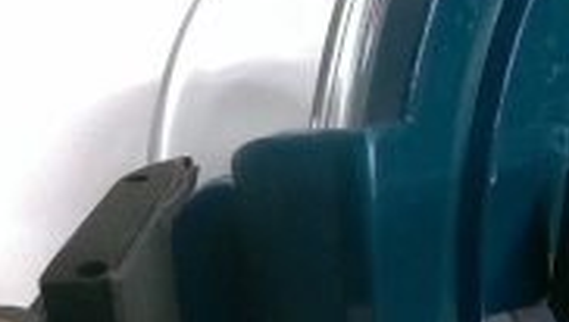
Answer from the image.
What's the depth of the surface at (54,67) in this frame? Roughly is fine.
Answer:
About 0.16 m
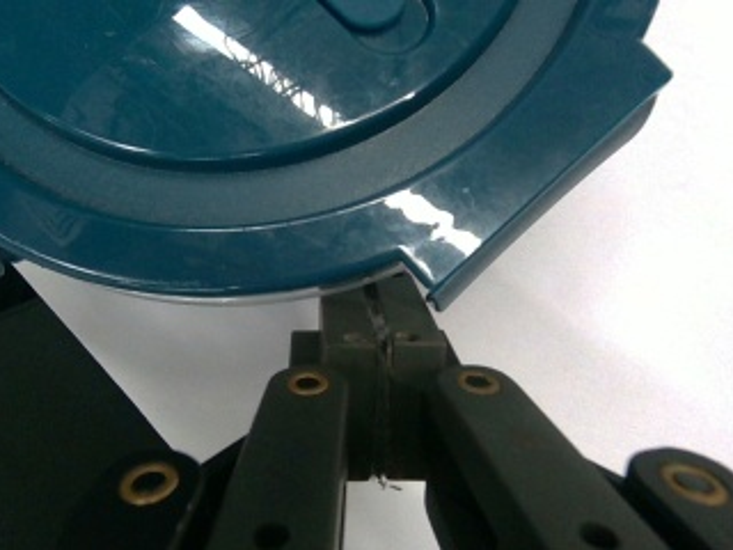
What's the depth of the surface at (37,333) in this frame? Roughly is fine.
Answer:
About 0.24 m
